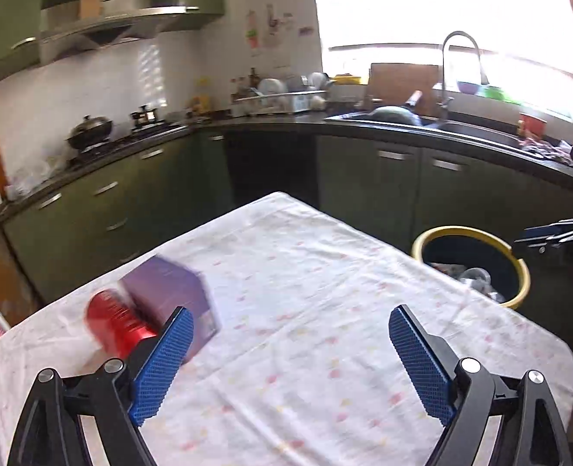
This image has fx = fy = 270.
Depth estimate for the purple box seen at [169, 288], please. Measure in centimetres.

21.7 cm.

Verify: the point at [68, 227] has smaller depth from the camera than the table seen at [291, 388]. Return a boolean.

False

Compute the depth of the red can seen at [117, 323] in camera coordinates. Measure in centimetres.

19.3 cm.

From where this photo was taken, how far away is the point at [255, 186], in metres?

1.335 m.

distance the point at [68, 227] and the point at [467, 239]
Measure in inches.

63.9 in.

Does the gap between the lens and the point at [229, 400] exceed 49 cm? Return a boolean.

False

